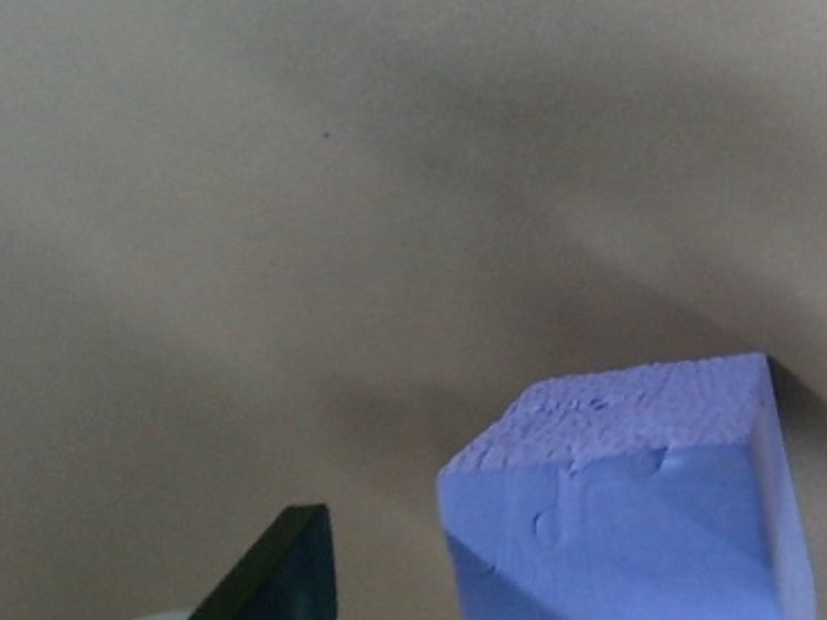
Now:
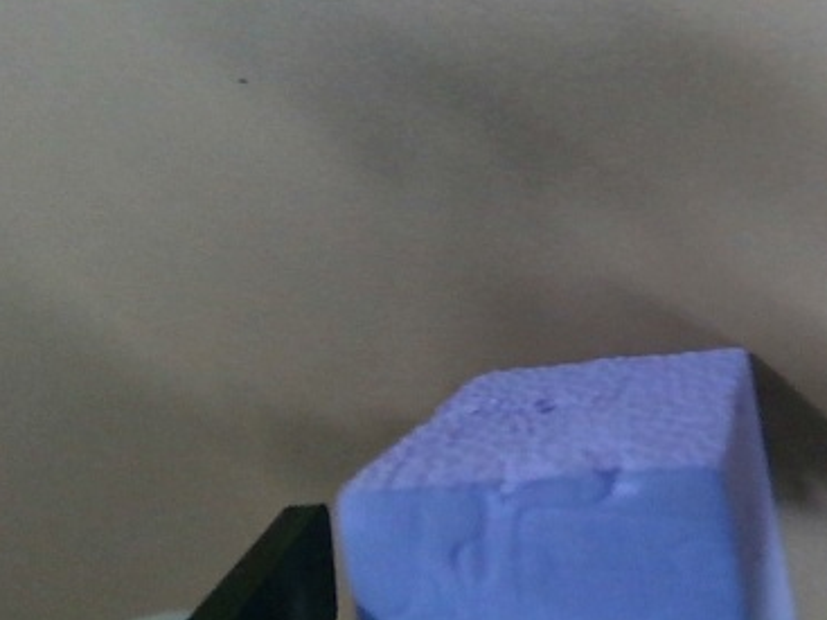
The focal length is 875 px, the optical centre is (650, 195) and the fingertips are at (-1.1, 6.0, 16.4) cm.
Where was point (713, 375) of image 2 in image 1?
[737, 375]
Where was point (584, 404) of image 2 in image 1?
[631, 401]
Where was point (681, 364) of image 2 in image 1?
[710, 367]
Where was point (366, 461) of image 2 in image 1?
[453, 449]
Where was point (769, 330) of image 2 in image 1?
[779, 332]
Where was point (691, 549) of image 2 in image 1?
[728, 510]
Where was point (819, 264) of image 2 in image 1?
[822, 277]
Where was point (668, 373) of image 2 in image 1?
[699, 374]
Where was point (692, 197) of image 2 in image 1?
[711, 221]
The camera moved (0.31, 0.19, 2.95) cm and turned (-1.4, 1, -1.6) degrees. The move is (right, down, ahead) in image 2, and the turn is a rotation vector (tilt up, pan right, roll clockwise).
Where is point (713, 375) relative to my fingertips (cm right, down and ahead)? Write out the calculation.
Same point in image 1: (737, 375)
Lens distortion: small
Corrected for the turn = (737, 375) rotated by (1.4, -1, 1.6) degrees = (717, 355)
Shift in y = 355 - 375 = -20 px
Pixels from centre = 355 - 195 = 160 px
Depth = (focal length * move down - pixels from centre * move ahead) / shift = (875 * 0.19 - 160 * 2.95) / (-20) = (166.25 - 472) / (-20) = -305.75 / (-20) = 15.3 cm
Right of the camera = (x - centre x) * depth / focal length = (713 - 650) * 15.3 / 875 = 1.1 cm
Down from the camera = (y - centre y) * depth / focal length = (375 - 195) * 15.3 / 875 = 3.1 cm
Offset = (right, down, depth) - fingertips = (1.1, 3.1, 15.3) - (-1.1, 6.0, 16.4) = (2.2, -2.9, -1.1) cm
Would the fingertips close on that exact spot? no
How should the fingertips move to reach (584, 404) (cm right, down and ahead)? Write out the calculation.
Same point in image 1: (631, 401)
Lens distortion: small
Corrected for the turn = (631, 401) rotated by (1.4, -1, 1.6) degrees = (610, 378)
Shift in x = 610 - 584 = 26 px
Pixels from centre = 610 - 650 = -40 px
Depth = (focal length * move right - pixels from centre * move ahead) / shift = (875 * 0.31 - (-40) * 2.95) / 26 = (271.25 - (-118)) / 26 = 389.25 / 26 = 15.0 cm
Right of the camera = (x - centre x) * depth / focal length = (584 - 650) * 15.0 / 875 = -1.1 cm
Down from the camera = (y - centre y) * depth / focal length = (404 - 195) * 15.0 / 875 = 3.6 cm
Offset = (right, down, depth) - fingertips = (-1.1, 3.6, 15.0) - (-1.1, 6.0, 16.4) = (0.0, -2.4, -1.4) cm
Would the fingertips close on that exact spot? no
